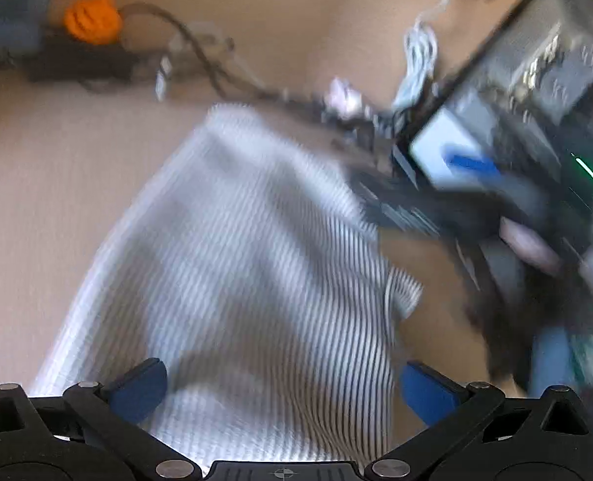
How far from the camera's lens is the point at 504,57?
0.384 meters

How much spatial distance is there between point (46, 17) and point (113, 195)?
137 millimetres

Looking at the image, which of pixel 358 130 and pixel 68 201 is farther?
pixel 358 130

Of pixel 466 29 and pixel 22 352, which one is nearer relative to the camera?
pixel 22 352

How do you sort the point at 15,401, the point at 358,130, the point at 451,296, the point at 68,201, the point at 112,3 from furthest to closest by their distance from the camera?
1. the point at 358,130
2. the point at 451,296
3. the point at 112,3
4. the point at 68,201
5. the point at 15,401

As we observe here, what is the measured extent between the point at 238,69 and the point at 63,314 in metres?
0.332

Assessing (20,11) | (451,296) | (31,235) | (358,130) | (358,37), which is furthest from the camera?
(358,130)

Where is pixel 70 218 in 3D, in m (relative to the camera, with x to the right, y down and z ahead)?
(-0.148, -0.018, 0.210)

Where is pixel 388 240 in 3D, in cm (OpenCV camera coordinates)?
(10.0, -0.2, 39.3)

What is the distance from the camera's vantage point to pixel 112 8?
284mm

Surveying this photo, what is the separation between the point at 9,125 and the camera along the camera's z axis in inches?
8.73

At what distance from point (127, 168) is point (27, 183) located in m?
0.081

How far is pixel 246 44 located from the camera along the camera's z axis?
15.73 inches

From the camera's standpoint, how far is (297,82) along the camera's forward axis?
0.466 metres

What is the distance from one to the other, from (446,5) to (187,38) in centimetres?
36.5

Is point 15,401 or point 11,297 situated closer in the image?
point 15,401

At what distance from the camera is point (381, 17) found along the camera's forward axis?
0.416 m

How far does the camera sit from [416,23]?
42.6 cm

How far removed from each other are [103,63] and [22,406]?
0.341 m

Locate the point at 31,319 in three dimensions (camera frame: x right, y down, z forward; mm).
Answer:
(-142, 39, 156)

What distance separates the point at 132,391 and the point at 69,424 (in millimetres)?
27

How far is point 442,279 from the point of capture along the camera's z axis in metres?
0.402

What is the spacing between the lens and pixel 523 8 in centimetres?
33.9
